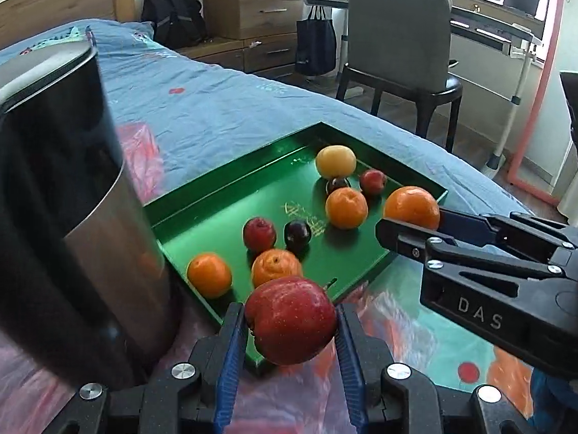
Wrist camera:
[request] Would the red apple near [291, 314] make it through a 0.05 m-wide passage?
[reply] Yes
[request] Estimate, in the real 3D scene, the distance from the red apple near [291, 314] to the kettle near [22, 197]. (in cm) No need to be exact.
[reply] ~12 cm
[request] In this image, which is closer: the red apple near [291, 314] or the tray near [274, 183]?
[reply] The red apple.
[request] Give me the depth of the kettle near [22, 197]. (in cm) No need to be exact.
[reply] Roughly 9 cm from the viewpoint.
